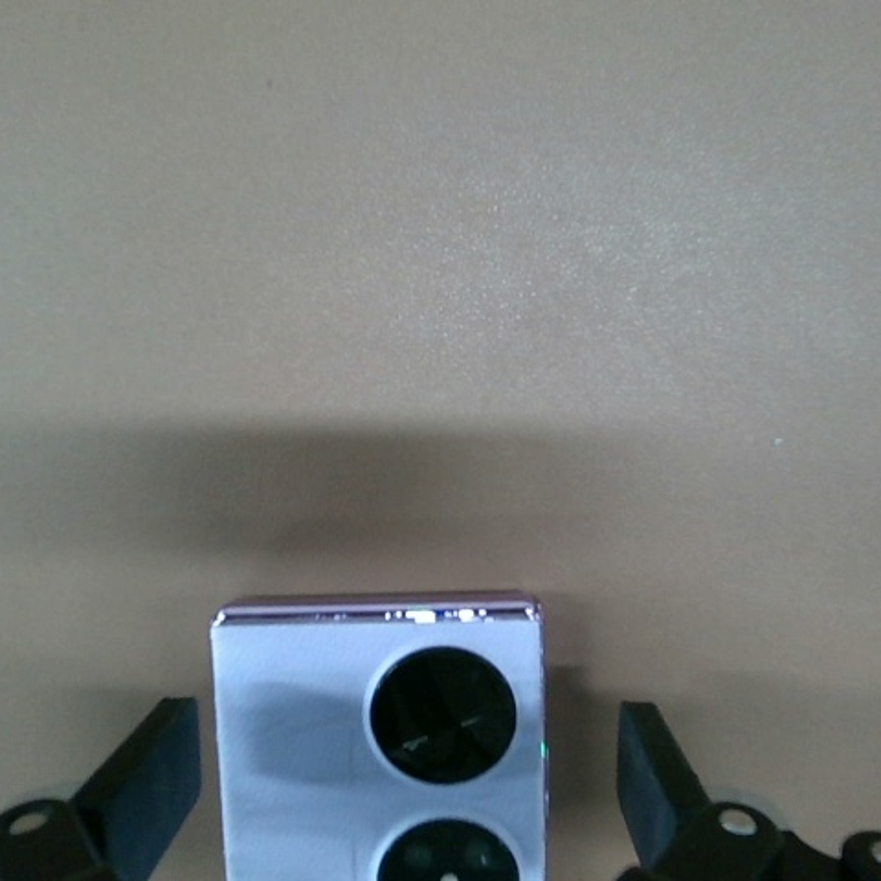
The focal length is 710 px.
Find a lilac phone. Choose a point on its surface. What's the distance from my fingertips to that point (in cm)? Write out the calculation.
Where the fingertips would meet: pixel (410, 717), depth ≈ 16.4 cm
Lilac phone: pixel (380, 735), depth ≈ 15.5 cm
Ahead = object depth - fingertip depth = 15.5 - 16.4 = -0.9 cm
Right of the fingertips ≈ -0.6 cm
Down from the fingertips ≈ 0.0 cm
Straight-line distance = sqrt(ahead^2 + right^2 + down^2) = sqrt((-0.9)^2 + (-0.6)^2 + 0.0^2) = 1.1 cm
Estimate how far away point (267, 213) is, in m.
0.161
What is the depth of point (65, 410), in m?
0.165
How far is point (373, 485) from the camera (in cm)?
16.7
